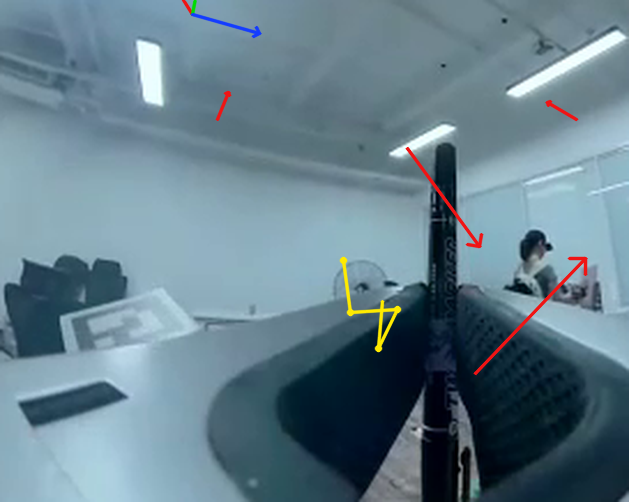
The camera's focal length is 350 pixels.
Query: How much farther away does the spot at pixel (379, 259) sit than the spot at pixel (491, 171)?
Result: The gap is 1.39 m.
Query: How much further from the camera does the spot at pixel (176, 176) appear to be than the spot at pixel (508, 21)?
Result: About 2.27 m.
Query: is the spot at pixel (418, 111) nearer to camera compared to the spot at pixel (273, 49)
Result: No.
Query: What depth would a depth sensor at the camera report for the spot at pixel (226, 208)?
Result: It's 5.25 m away.
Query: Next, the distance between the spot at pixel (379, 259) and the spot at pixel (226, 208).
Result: Just about 2.53 m.
